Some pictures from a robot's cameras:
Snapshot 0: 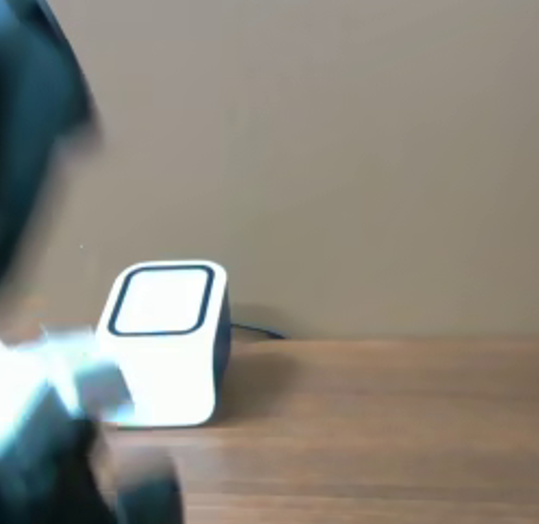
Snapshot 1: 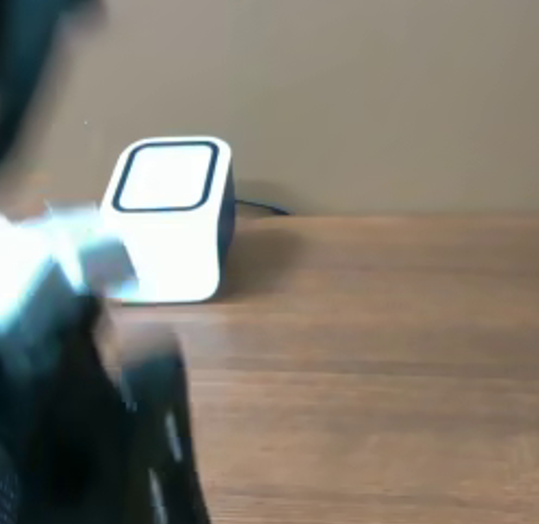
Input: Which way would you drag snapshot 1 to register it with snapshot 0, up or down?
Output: down
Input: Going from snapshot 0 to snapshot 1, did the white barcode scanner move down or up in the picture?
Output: up
